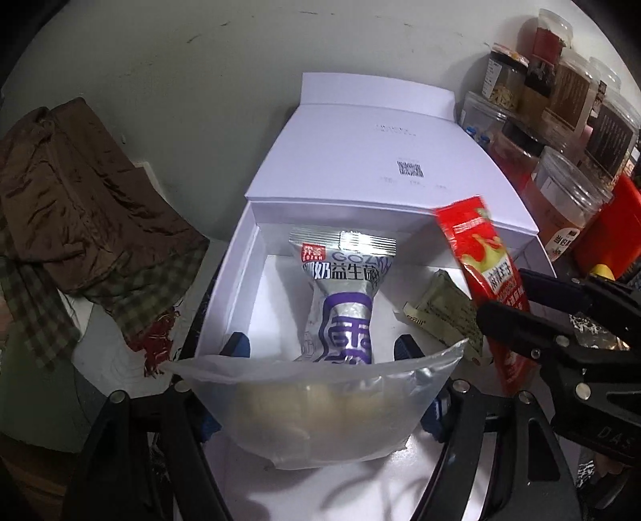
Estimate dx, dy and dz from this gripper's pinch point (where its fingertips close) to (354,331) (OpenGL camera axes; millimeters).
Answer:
(16, 7, 22)

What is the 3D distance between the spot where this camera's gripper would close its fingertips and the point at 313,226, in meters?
0.071

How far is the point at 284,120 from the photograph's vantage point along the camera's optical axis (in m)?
0.366

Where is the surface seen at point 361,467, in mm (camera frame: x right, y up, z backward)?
(25, -115, -108)

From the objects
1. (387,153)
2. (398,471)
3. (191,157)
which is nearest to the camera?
(398,471)

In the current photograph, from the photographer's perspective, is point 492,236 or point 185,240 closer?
point 492,236

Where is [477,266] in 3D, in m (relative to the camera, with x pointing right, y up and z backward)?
(0.080, 0.002, -0.107)

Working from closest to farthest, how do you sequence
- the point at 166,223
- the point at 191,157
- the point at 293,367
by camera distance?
the point at 293,367 < the point at 191,157 < the point at 166,223

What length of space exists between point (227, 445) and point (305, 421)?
0.093 metres

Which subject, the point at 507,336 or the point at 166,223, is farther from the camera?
the point at 166,223

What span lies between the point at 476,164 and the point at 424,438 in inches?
9.20

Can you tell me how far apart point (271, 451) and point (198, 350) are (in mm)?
55

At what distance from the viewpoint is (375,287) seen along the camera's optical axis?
12.6cm

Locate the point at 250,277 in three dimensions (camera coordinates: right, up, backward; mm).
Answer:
(-44, -4, -155)

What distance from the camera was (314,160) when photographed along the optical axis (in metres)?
0.173

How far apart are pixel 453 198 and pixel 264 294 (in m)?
0.151

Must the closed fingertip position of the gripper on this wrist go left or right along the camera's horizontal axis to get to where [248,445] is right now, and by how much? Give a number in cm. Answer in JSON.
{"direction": "left", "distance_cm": 2.3}

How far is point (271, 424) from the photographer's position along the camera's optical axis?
0.061 metres

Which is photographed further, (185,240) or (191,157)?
(185,240)

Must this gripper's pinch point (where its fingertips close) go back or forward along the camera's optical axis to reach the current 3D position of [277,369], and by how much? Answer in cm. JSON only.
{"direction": "back", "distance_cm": 6.3}

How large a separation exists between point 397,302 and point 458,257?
0.069 m

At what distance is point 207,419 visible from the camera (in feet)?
0.204

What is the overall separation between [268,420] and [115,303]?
22.05 inches

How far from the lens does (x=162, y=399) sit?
61mm

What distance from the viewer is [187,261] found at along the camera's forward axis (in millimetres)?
529

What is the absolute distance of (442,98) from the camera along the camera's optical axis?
25.5 centimetres

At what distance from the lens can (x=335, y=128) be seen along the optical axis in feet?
0.699
